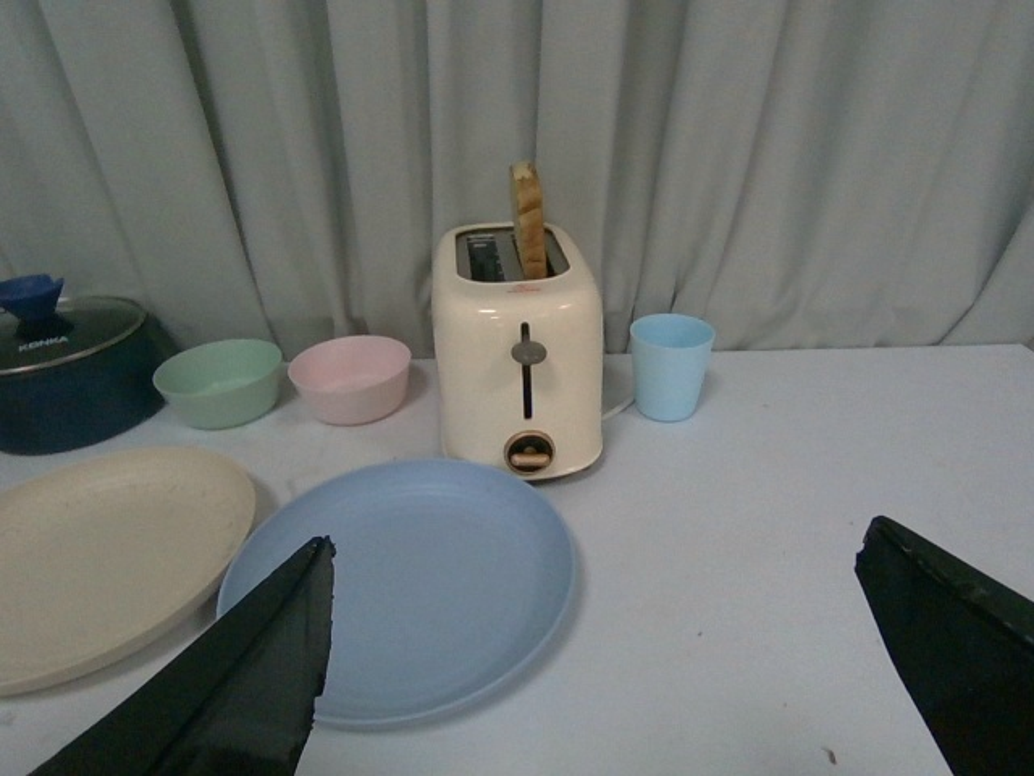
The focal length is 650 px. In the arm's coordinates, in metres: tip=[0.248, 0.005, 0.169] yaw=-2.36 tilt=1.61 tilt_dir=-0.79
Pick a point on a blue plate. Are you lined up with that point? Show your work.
Blue plate: at (406, 584)
Where the gripper would land if lowered straight down: below the image
Error right in the image ~ -0.093 m
Error up in the image ~ 0.249 m
Image right, in the arm's axes = (cos(yaw), sin(yaw)) = (cos(-2.36), sin(-2.36)) = (-0.710, -0.704)
Image up, in the arm's axes = (-sin(yaw), cos(yaw)) = (0.704, -0.710)
Move = error right * image right + error up * image up = -0.093 * (-0.710, -0.704) + 0.249 * (0.704, -0.710) = (0.241, -0.111) m
Target = tip + move = (0.248, 0.005) + (0.241, -0.111) = (0.489, -0.106) m
Distance to move = sqrt(0.241**2 + (-0.111)**2) = 0.265 m
Lined up (within 0.02 m)? 0.265 >= 0.02, so no
